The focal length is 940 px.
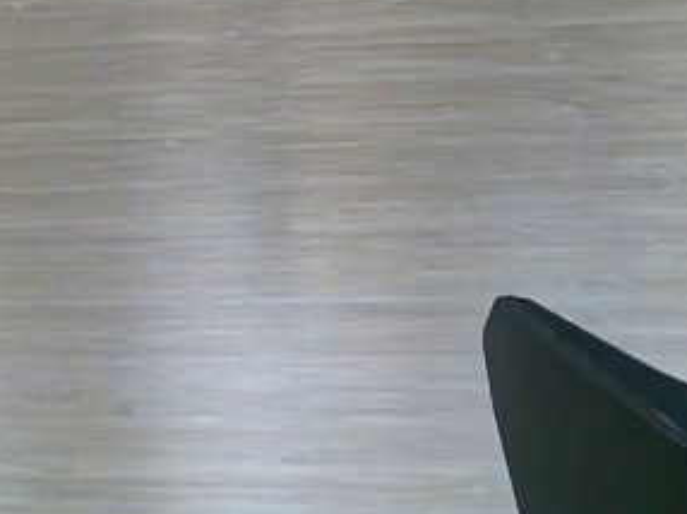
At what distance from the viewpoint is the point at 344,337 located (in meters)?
0.438

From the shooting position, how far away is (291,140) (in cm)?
42.9

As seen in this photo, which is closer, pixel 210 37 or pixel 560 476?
pixel 560 476

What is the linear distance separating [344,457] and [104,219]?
0.157m

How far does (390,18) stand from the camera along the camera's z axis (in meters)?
0.424

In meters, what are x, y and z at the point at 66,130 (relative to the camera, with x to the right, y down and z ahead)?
(-0.131, -0.059, 0.429)

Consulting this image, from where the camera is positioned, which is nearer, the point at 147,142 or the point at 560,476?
the point at 560,476

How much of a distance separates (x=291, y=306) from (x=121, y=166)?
102 millimetres

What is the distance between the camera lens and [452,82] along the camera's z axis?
427 millimetres

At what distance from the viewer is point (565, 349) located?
121mm

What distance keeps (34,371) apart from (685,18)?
0.336m

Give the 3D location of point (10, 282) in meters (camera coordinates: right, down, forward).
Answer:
(-0.159, 0.012, 0.435)

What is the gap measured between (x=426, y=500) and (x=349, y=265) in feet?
0.372

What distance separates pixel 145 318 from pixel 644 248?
0.746 feet

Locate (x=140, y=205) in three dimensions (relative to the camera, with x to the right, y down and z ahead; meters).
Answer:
(-0.095, -0.024, 0.432)

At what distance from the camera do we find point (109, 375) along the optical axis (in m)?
0.439

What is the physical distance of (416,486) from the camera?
444 mm

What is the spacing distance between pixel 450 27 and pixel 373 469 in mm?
204

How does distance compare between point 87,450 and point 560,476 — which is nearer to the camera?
point 560,476

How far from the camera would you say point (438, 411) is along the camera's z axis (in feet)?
1.447

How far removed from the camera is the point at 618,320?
43.7 centimetres
